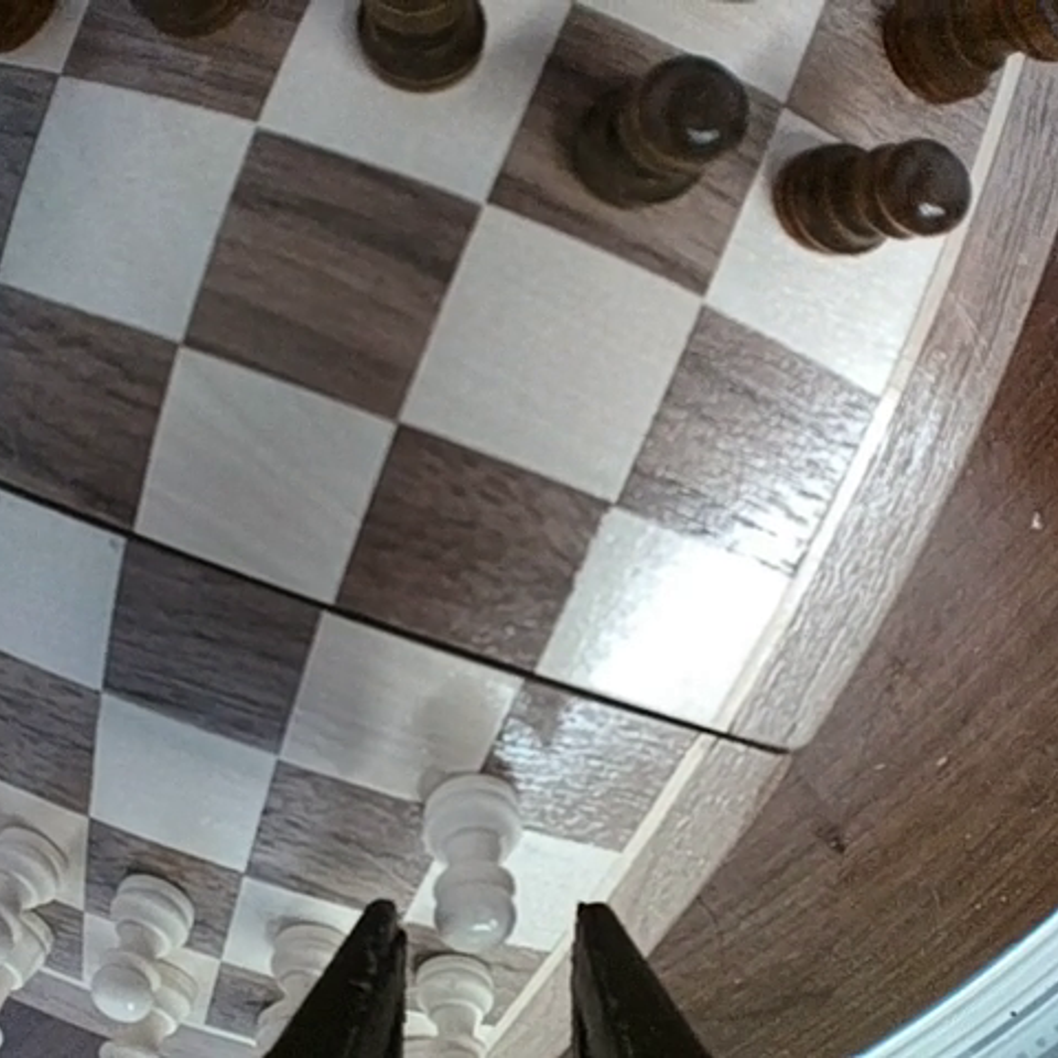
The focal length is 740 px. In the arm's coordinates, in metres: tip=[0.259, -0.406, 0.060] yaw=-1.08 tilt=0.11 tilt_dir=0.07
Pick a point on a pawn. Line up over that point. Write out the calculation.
Pawn: at (651, 133)
Where the gripper would land: (490, 931)
Offset right in the picture ≈ 0.015 m
Offset up in the picture ≈ 0.098 m
Picture right, in the arm's axes = (cos(yaw), sin(yaw)) = (cos(-1.08), sin(-1.08)) = (0.471, -0.882)
Picture up, in the arm's axes = (-sin(yaw), cos(yaw)) = (0.882, 0.471)
Move = offset right · picture right + offset up · picture up = 0.015 · (0.471, -0.882) + 0.098 · (0.882, 0.471) = (0.094, 0.033) m
Target = tip + move = (0.259, -0.406) + (0.094, 0.033) = (0.353, -0.373) m
Length of the move = √(0.094² + 0.033²) = 0.100 m
Lined up before the move (within 0.02 m)? 0.100 ≥ 0.02, so no
